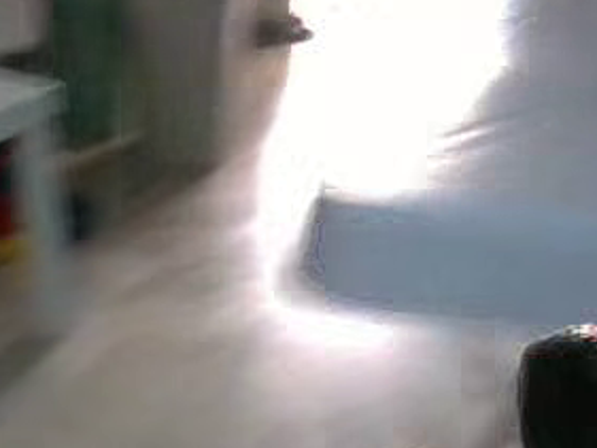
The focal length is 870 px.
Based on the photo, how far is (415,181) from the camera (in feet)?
1.06

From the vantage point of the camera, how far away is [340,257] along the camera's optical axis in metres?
0.31

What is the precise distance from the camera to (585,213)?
12.28 inches

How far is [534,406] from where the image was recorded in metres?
0.10

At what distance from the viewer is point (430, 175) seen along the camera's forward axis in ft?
1.08

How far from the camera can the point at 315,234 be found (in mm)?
313

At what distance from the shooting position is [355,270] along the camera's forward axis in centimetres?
31.2

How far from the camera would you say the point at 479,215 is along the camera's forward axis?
1.006ft

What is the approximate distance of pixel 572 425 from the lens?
9.1 cm

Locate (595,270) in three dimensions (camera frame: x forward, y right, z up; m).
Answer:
(0.307, 0.100, -0.017)
